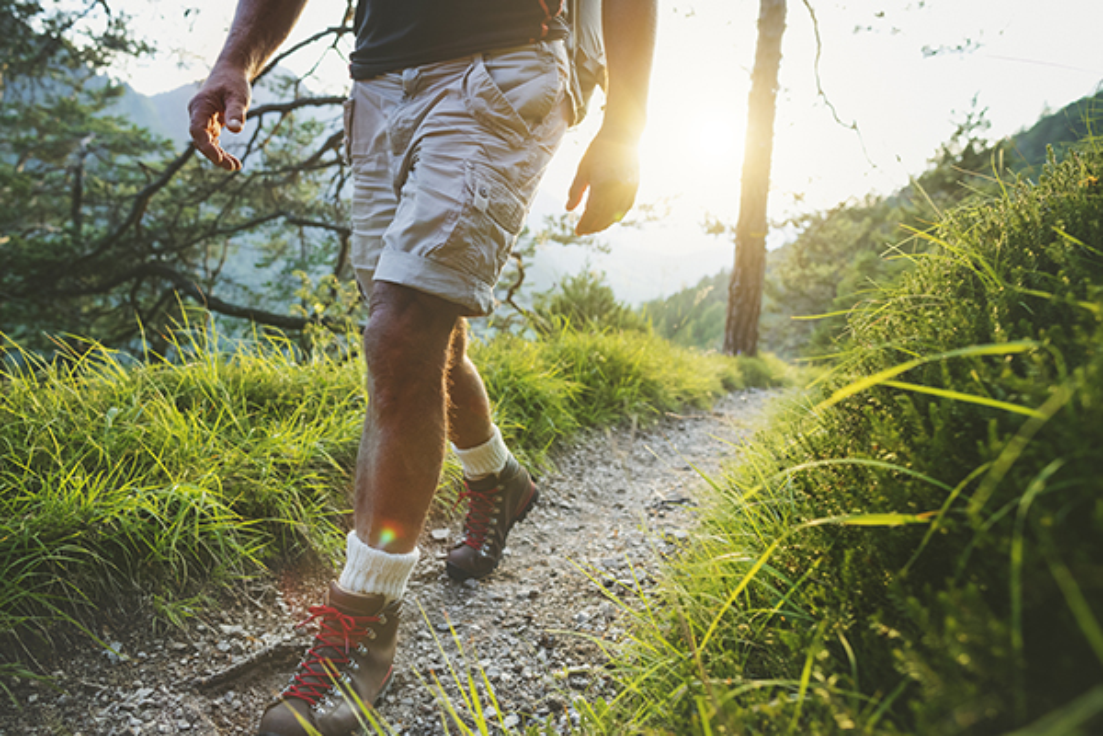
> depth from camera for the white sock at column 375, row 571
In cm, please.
85
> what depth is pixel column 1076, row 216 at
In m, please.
0.74
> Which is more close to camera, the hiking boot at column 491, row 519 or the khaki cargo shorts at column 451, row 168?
khaki cargo shorts
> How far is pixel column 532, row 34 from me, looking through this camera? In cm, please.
95
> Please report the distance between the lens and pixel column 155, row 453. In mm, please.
1117
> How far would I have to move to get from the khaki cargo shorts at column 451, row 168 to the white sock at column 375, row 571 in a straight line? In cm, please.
58
